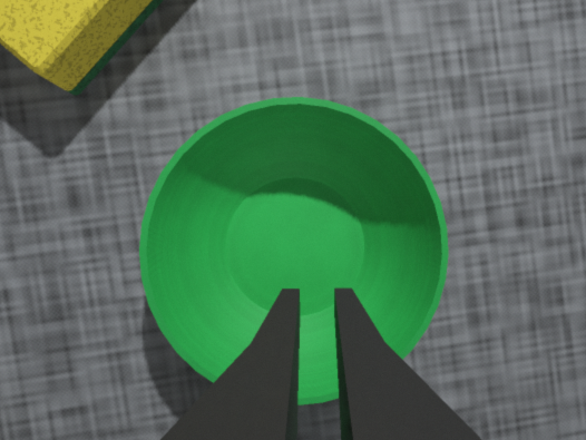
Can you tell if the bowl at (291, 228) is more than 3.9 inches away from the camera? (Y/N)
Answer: Y
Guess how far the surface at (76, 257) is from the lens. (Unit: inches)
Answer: 8.2
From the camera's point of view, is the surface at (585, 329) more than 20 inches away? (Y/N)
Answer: N
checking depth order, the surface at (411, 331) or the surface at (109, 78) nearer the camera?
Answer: surface at (411, 331)
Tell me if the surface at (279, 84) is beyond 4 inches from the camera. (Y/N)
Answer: Y
